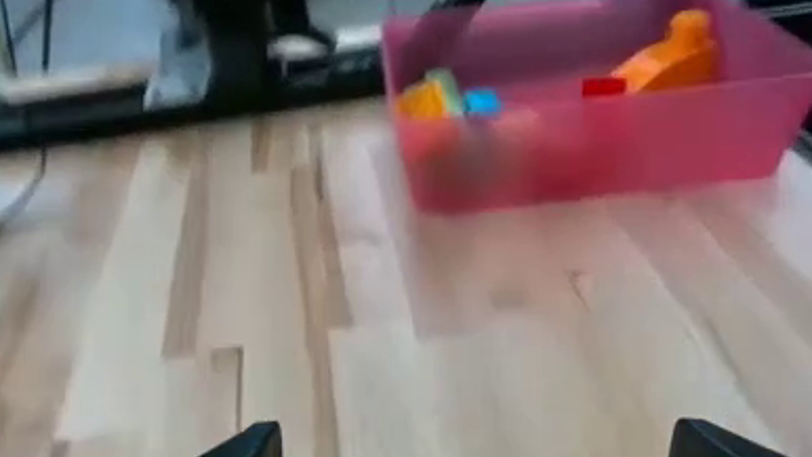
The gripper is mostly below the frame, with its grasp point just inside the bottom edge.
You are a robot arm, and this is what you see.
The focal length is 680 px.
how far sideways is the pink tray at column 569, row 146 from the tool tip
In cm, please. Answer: 7.6 centimeters to the right
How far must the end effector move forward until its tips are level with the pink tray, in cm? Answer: 31.2 centimeters
